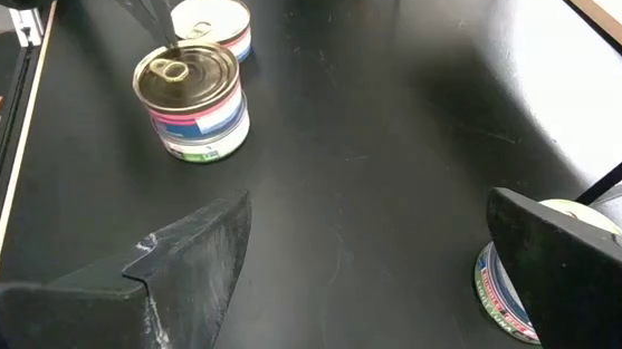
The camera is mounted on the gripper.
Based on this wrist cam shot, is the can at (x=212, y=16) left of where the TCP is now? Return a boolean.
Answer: true
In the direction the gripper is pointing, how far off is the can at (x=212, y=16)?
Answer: 33.2 centimetres
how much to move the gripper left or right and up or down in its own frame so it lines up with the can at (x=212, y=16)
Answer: 15.8 centimetres to the left; 5.0 centimetres up
